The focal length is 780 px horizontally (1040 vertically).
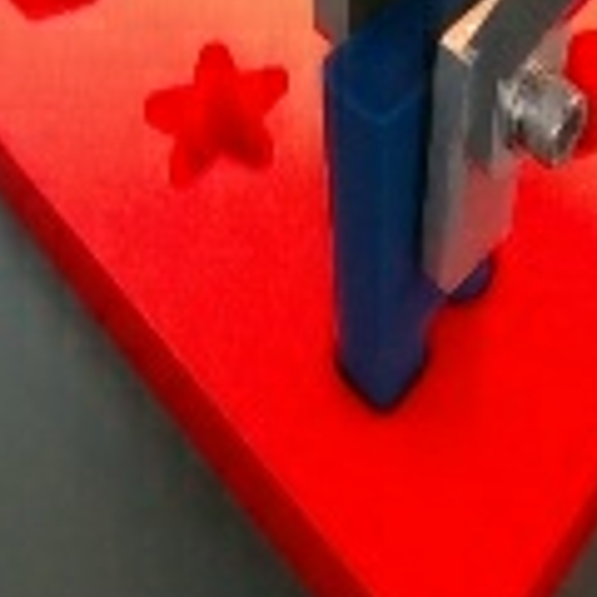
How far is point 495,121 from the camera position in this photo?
111 mm

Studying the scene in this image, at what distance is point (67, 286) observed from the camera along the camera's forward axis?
25.0cm

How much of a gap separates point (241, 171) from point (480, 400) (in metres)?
0.074

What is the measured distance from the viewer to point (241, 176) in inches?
7.69

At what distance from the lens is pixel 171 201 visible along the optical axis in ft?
0.638

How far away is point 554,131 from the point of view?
0.104 metres

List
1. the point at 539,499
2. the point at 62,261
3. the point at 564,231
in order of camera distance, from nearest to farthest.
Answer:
the point at 539,499 → the point at 564,231 → the point at 62,261

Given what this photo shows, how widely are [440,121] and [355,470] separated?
0.207 ft

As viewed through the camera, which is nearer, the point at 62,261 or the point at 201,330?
the point at 201,330

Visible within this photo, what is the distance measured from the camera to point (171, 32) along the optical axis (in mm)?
221

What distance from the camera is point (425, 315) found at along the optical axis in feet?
0.489

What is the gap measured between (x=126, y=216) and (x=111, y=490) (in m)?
0.060

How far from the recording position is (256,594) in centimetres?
19.9

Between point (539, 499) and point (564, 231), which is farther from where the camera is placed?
point (564, 231)

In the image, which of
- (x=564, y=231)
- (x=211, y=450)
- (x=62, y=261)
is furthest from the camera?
(x=62, y=261)

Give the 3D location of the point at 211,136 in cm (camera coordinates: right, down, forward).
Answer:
(-2.2, -3.0, 20.2)

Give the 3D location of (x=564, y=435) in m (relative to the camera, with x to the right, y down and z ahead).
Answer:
(0.055, 0.021, 0.156)

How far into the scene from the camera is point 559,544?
5.87 inches

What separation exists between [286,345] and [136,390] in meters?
0.073

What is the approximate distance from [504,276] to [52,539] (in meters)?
0.131

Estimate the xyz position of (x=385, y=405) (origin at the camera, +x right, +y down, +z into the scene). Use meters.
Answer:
(0.018, 0.017, 0.161)

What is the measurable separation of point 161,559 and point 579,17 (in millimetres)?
155

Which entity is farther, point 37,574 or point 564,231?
point 37,574
